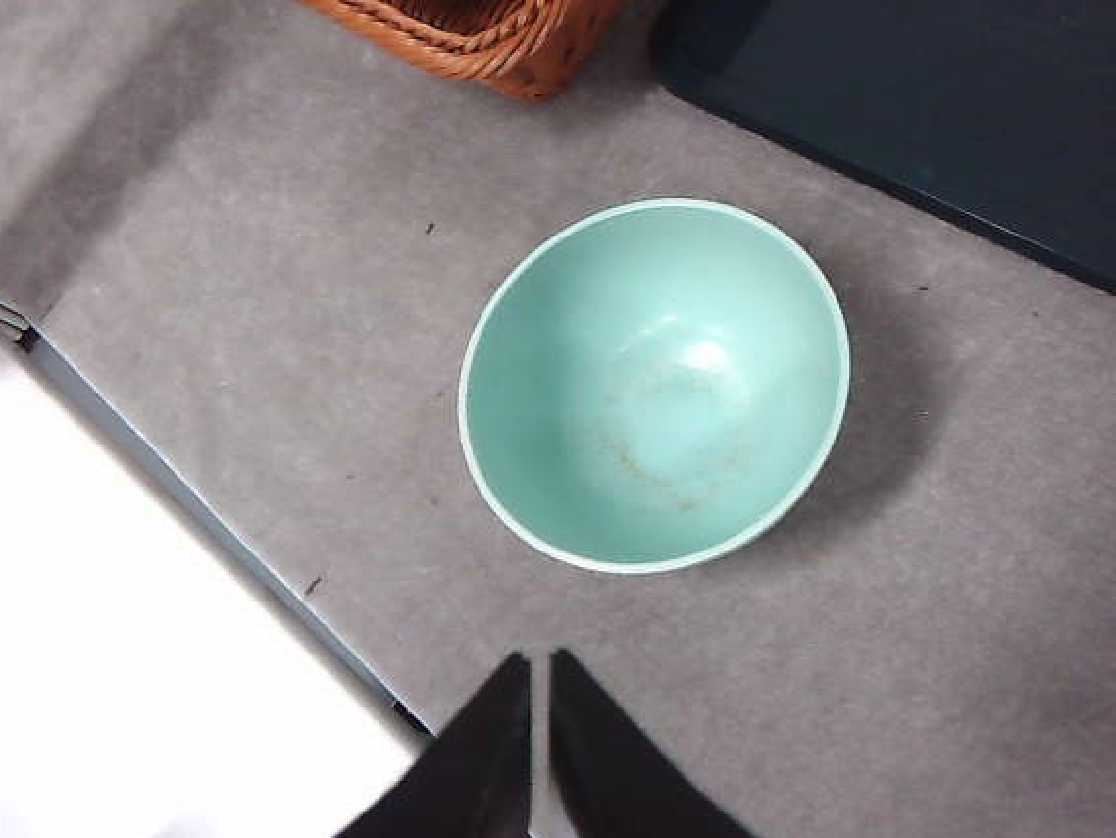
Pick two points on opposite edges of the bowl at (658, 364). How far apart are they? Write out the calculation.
Actual size ≈ 12.1 cm
Edge pixels: (459, 385), (848, 385)
Size in the image = 848 - 459 = 389 px
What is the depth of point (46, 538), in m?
0.401
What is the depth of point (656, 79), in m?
0.360
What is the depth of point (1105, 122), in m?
0.291
